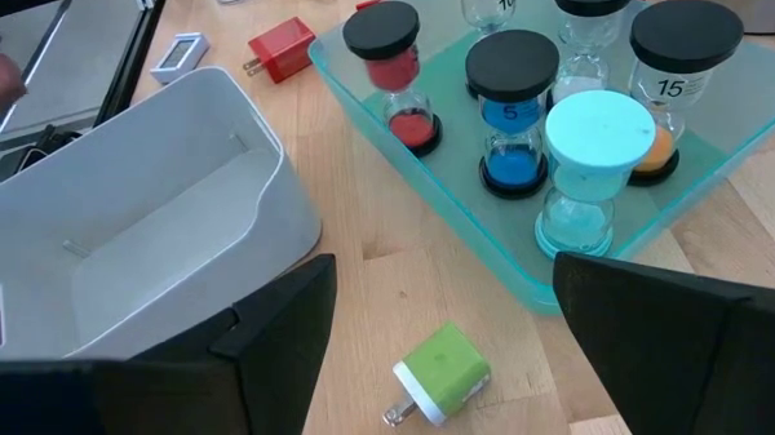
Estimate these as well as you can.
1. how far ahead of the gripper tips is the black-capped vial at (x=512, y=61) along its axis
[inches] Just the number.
5
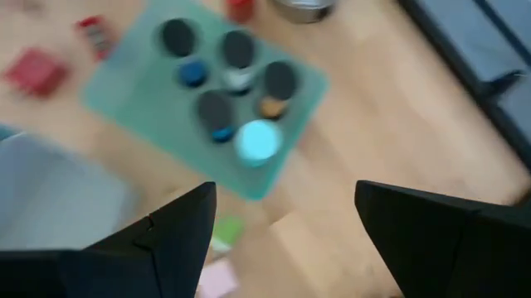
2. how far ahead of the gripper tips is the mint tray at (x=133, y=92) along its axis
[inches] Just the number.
12
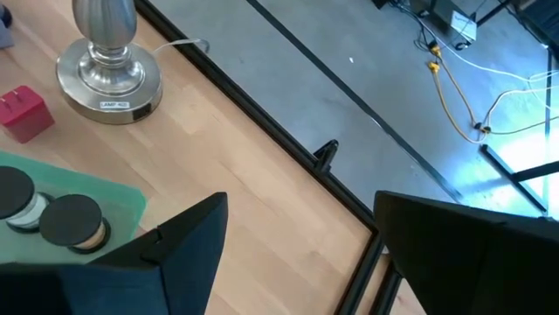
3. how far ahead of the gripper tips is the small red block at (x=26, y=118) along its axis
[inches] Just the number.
8
